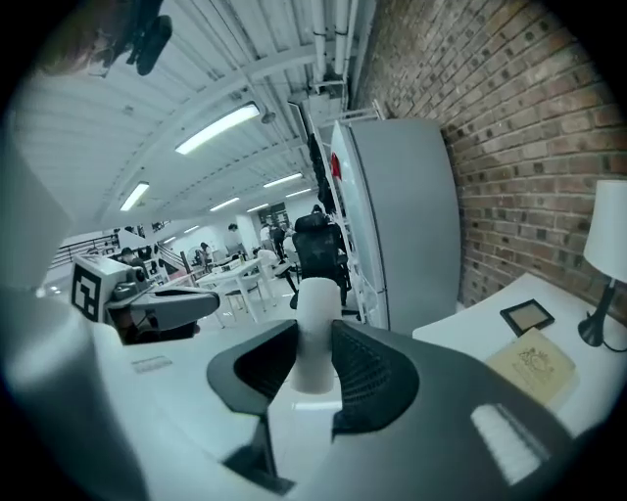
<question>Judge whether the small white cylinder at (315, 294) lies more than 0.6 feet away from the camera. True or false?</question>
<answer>False.</answer>
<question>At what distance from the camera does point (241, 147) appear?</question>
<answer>Around 7.8 feet.</answer>
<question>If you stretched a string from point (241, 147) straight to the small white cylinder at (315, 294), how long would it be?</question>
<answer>Around 11.0 feet.</answer>
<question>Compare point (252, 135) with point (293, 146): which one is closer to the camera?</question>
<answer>Point (252, 135).</answer>
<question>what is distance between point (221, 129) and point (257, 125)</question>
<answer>Around 2.9 feet.</answer>
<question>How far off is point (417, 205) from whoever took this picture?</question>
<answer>Around 1.9 feet.</answer>
